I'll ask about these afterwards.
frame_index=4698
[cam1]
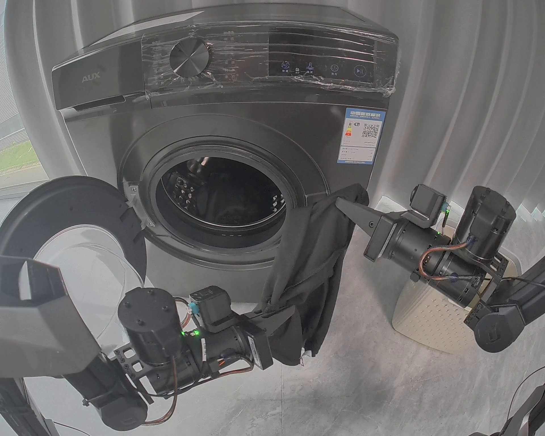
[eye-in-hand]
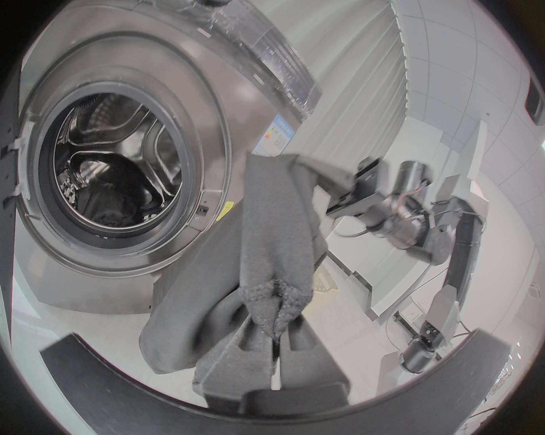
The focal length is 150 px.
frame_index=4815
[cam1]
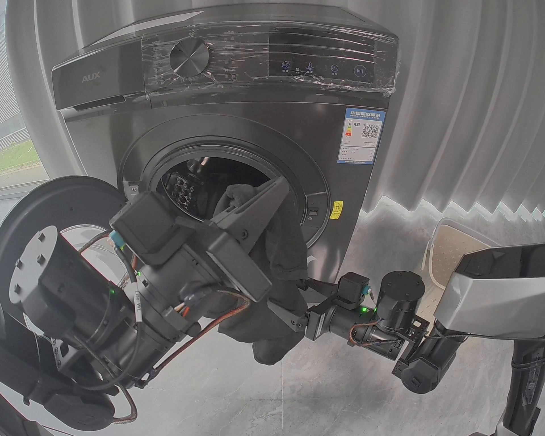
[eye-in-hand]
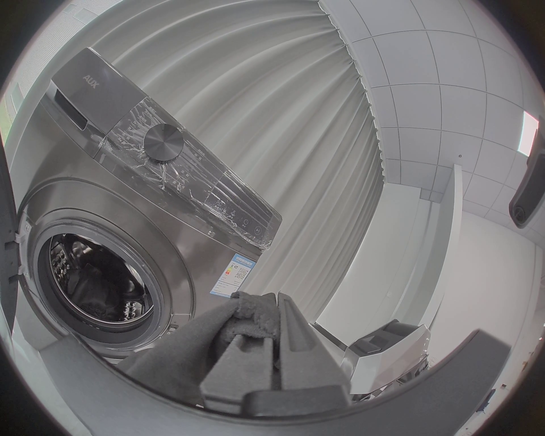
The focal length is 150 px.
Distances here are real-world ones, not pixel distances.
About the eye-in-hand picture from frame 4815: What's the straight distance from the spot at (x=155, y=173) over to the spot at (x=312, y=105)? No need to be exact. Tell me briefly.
About 105 cm apart.
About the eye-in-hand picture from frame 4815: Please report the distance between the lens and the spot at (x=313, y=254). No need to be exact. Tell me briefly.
The spot at (x=313, y=254) sits about 128 cm away.
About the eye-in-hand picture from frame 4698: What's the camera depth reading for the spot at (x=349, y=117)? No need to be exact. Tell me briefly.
The depth is 94 cm.
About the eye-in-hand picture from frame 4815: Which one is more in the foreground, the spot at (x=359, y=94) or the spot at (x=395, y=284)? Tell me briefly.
The spot at (x=359, y=94) is nearer.
